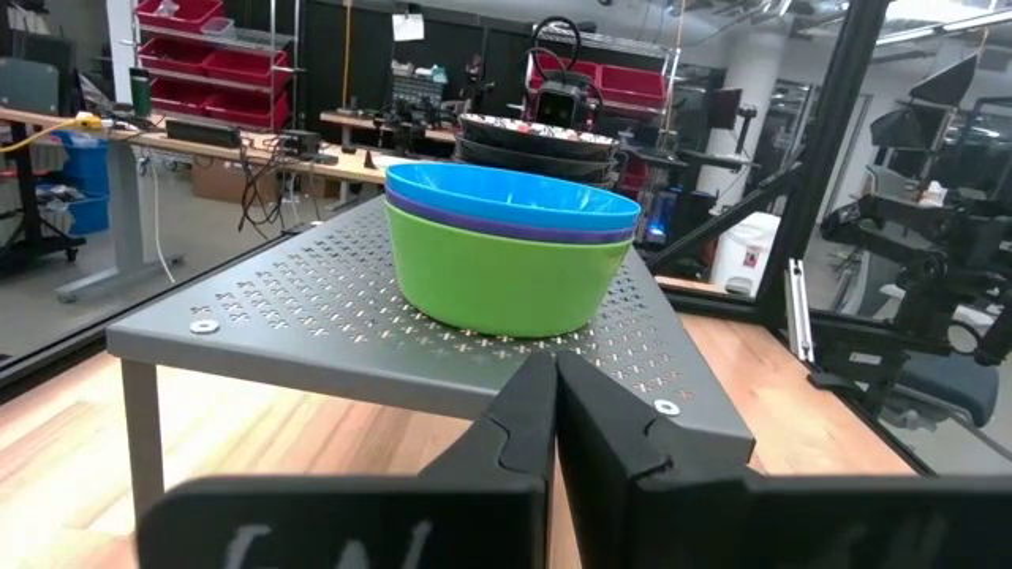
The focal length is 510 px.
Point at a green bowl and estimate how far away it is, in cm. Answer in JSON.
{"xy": [503, 275], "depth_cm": 19.8}
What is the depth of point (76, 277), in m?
2.591
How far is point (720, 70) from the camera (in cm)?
454.2
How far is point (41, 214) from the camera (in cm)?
272.2
